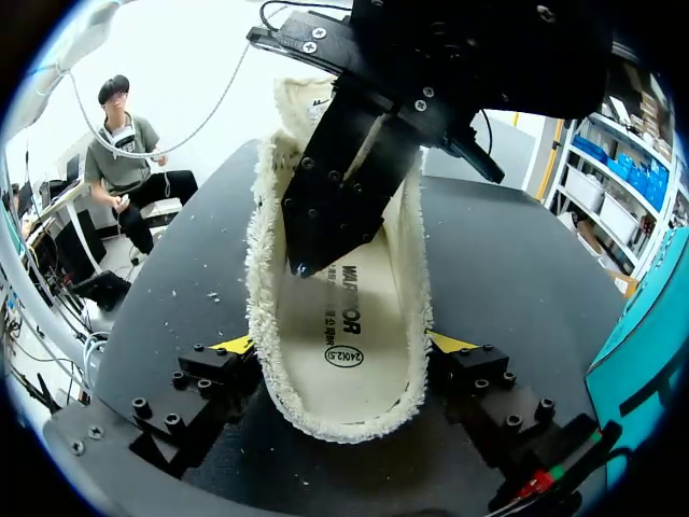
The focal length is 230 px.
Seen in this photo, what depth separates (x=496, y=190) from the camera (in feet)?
1.22

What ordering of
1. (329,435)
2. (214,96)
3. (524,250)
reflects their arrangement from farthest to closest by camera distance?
(214,96)
(524,250)
(329,435)

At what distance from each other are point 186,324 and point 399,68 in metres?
0.18

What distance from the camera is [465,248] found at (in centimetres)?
20.6

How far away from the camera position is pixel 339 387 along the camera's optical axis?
0.276 ft

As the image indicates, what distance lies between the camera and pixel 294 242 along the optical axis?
106mm

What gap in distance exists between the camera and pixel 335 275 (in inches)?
5.38

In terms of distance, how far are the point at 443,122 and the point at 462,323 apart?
126 millimetres

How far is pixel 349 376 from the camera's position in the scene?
0.09m

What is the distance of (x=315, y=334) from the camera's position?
0.10 metres

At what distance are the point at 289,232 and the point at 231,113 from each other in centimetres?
155.2

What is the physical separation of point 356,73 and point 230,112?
5.129ft

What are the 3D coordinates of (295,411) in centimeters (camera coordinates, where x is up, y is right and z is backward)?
(-5.8, -1.9, -6.9)

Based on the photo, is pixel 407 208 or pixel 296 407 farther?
pixel 407 208

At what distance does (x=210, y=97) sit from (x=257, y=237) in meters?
1.62

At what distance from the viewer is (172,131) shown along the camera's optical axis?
1091 mm

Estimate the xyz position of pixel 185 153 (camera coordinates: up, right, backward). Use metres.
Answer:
(0.761, -1.176, -1.234)

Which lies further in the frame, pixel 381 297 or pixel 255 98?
pixel 255 98

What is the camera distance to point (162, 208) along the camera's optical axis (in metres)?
1.46

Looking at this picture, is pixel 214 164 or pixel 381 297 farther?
pixel 214 164

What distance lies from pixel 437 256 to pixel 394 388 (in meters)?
0.14

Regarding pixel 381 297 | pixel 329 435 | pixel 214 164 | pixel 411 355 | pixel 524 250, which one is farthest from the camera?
pixel 214 164

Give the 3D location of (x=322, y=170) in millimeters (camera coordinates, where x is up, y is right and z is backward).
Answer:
(36, -10, -90)
